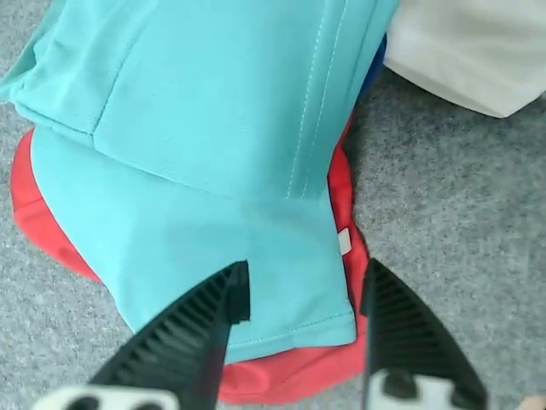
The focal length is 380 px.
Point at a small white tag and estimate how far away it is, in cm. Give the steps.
Pixel: (344, 237)
Edge pixels: (343, 229), (346, 253)
Span in pixels = sqrt((346 - 343)**2 + (253 - 229)**2) = 24 px
True span ~ 1.4 cm
Depth = focal length * true span / span in pixels = 380 * 1.4 / 24 = 22.2 cm
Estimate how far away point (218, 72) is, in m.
0.150
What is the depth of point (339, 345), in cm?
22.3
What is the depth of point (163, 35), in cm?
14.9
